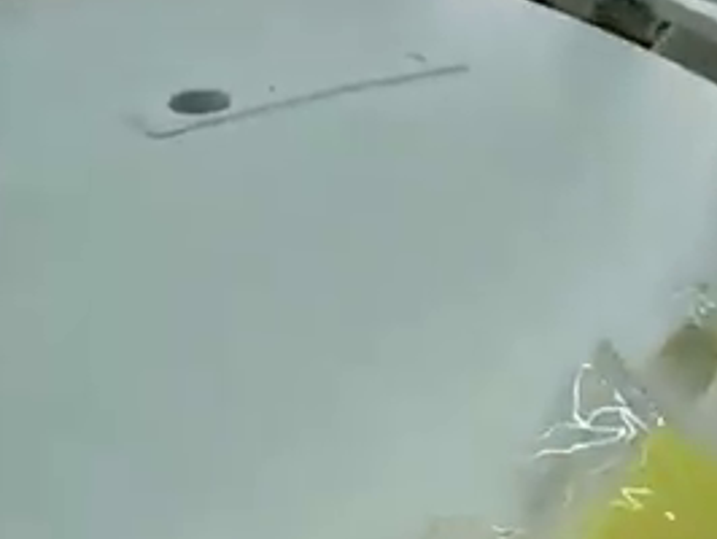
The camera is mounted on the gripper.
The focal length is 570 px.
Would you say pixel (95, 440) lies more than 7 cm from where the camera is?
yes
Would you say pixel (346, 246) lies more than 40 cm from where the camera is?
no
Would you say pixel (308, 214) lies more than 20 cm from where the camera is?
yes
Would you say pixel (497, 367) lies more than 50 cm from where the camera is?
no
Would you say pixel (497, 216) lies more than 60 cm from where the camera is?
no
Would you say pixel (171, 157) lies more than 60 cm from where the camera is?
no
